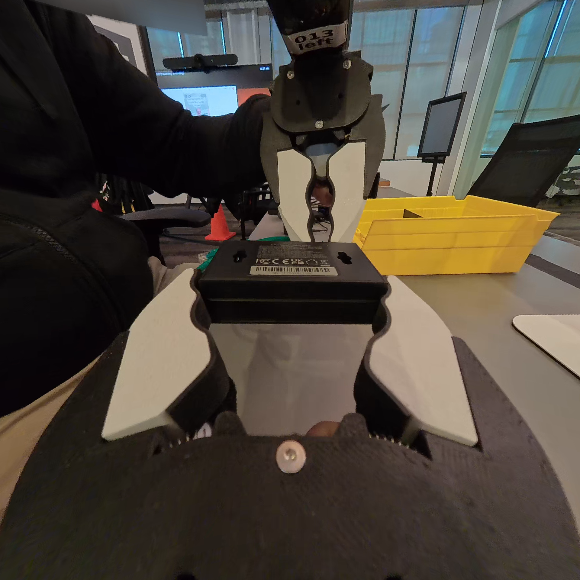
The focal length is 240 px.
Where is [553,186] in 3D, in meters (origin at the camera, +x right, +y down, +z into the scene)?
(4.452, -1.743, 4.110)

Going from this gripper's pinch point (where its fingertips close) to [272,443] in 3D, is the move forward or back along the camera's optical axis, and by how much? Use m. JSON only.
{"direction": "back", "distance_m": 0.092}

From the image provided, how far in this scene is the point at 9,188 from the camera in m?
0.212

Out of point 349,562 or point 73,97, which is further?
point 73,97

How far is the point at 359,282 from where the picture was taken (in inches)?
4.20

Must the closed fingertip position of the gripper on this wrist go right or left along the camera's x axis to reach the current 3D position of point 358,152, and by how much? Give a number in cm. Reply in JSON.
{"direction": "right", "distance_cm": 5.0}

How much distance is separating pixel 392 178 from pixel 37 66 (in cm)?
520.1

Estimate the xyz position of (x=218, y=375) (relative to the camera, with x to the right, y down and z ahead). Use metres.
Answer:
(-0.022, 0.026, 0.075)

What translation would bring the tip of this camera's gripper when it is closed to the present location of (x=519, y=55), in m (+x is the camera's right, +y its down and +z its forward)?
(3.503, -3.576, 3.572)

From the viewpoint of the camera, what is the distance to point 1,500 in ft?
0.605

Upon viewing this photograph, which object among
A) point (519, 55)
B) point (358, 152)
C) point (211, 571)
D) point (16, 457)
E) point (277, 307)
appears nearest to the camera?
point (211, 571)

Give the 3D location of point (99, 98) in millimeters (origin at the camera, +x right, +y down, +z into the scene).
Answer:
(-217, -217, 277)

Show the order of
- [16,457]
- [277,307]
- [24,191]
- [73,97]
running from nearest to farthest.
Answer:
[277,307]
[16,457]
[24,191]
[73,97]

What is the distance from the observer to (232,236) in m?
2.738

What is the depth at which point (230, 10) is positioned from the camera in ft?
11.441

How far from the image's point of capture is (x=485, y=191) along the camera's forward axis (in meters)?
1.184

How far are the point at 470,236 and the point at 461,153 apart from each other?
5072 millimetres

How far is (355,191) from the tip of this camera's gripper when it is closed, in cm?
8.7

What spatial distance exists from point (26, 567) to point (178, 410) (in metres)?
0.030

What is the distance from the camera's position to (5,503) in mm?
185

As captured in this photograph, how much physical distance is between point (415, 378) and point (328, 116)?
7.28 inches

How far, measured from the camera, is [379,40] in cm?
381.2

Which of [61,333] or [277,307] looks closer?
[277,307]

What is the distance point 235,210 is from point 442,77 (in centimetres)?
446.3

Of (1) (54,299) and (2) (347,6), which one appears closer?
(2) (347,6)

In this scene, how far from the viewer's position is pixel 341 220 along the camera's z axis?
0.602 ft
